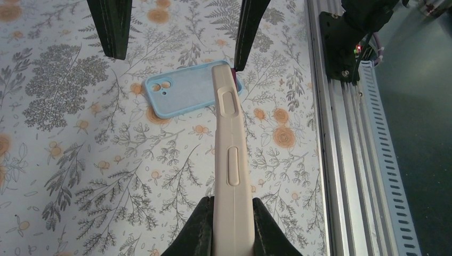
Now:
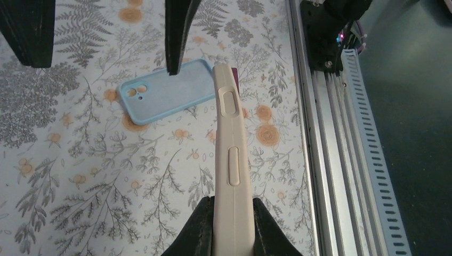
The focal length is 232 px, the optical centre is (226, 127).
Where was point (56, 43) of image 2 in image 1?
[88, 37]
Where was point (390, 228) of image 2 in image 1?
[403, 237]
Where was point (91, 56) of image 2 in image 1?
hidden
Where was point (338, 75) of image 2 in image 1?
[354, 84]
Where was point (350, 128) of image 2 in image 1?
[365, 136]
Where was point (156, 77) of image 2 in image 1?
[180, 75]
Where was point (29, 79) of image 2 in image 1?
[63, 68]
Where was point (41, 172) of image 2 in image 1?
[69, 155]
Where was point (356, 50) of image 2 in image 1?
[373, 62]
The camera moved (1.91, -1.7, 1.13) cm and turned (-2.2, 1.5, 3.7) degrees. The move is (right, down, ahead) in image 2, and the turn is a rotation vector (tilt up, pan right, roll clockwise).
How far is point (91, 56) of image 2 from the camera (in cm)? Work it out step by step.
Same point in image 1: hidden, so can't triangulate
Depth ≈ 36.7 cm
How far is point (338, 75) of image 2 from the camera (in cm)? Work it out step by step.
Same point in image 1: (354, 84)
Lens distortion: small
Without the rotation = (354, 84) rotated by (2.2, -1.5, -3.7) degrees = (344, 67)
Disparity in y = 67 - 75 = -8 px, too small to triangulate
Depth ≈ 45.7 cm
